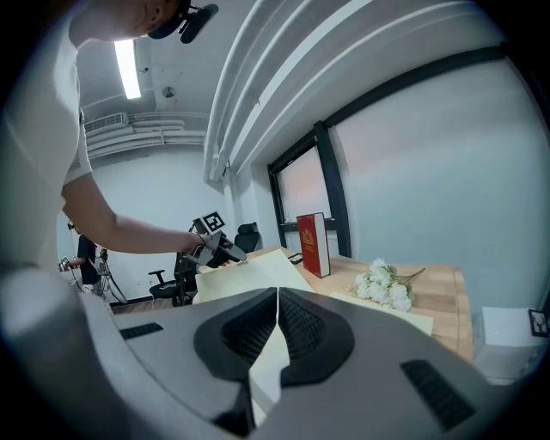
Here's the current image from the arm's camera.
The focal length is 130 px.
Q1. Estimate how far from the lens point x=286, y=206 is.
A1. 169 cm.

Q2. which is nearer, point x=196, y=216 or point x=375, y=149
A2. Point x=375, y=149.

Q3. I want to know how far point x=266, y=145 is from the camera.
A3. 124 cm.

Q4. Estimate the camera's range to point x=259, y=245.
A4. 169 cm.

